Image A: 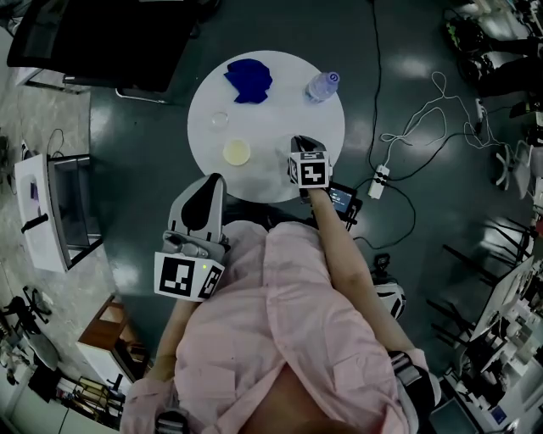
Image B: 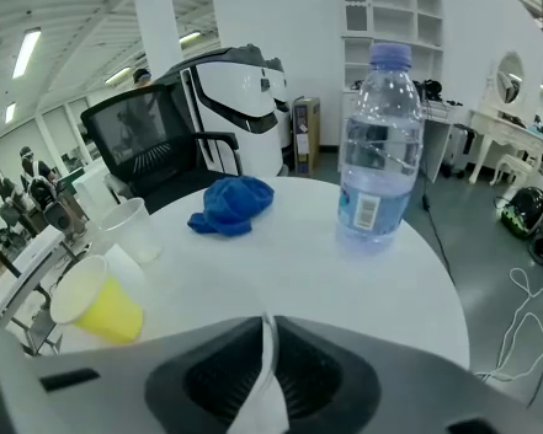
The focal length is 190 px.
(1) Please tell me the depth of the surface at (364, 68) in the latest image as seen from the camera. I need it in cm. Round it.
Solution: approx. 136 centimetres
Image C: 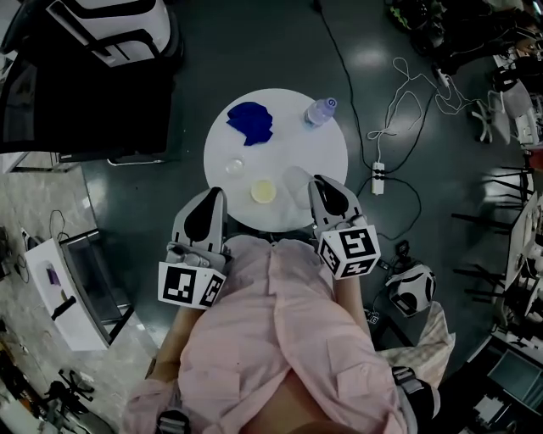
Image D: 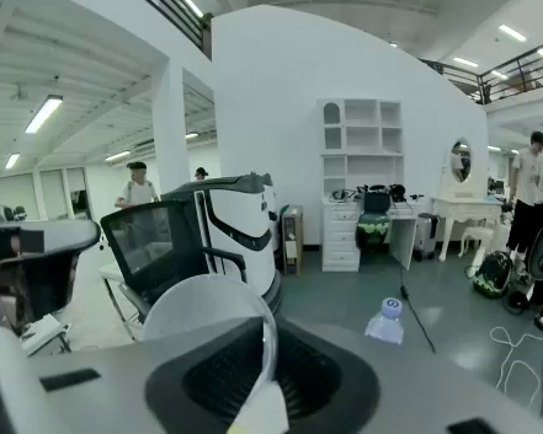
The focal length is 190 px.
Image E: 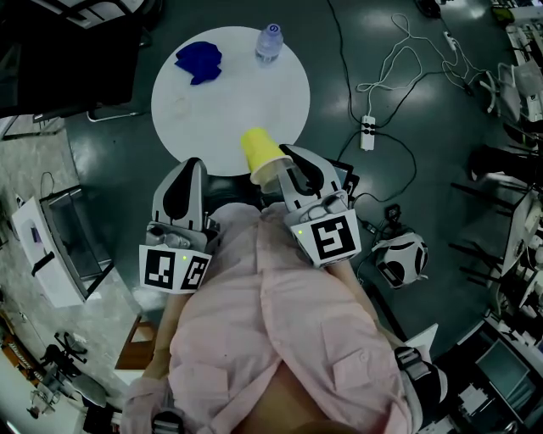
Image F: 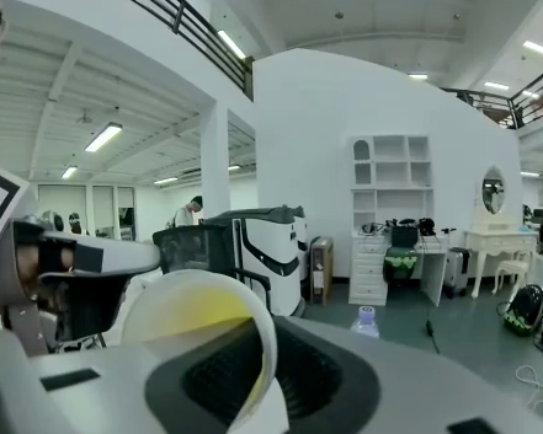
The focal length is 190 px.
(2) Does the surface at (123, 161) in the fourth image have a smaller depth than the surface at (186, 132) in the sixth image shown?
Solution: no
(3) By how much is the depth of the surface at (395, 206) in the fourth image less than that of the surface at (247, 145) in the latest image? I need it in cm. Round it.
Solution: 246 centimetres
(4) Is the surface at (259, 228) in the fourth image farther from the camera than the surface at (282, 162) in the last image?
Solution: no
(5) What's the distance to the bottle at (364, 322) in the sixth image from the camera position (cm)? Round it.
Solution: approx. 31 centimetres
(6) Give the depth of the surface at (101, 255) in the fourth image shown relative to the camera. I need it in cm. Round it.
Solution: approx. 258 centimetres
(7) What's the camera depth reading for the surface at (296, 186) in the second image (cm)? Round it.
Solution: approx. 33 centimetres
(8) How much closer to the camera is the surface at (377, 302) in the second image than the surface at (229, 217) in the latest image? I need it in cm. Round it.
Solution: 119 centimetres
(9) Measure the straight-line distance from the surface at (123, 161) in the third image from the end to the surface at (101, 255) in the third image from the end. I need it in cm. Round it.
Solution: approx. 367 centimetres
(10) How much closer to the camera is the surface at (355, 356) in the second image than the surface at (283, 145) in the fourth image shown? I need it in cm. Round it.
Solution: 213 centimetres
